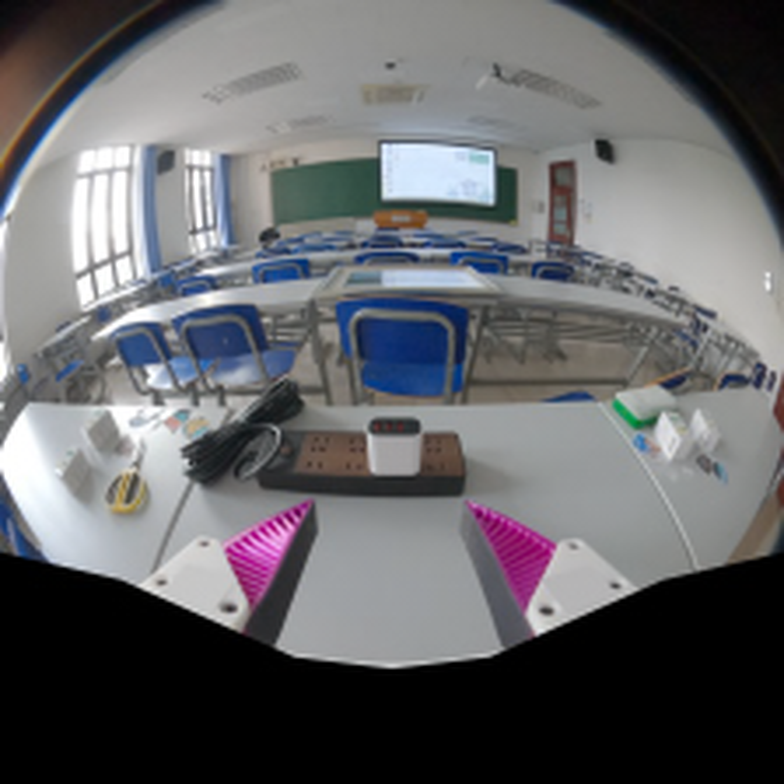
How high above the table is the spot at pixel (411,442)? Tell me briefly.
Its height is 74 millimetres.

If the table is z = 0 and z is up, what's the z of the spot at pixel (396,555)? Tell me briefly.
It's 0 millimetres up.

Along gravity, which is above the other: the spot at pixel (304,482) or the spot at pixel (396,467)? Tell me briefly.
It's the spot at pixel (396,467).

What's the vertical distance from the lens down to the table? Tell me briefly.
The camera is at 260 millimetres.

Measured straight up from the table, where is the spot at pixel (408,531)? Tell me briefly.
It's 0 millimetres up.

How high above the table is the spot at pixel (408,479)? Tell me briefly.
Its height is 26 millimetres.

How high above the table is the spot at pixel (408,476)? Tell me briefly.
Its height is 30 millimetres.

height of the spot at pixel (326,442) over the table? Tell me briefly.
It's 30 millimetres up.

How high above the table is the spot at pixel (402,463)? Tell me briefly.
Its height is 46 millimetres.

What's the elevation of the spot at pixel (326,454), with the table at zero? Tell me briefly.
It's 30 millimetres up.

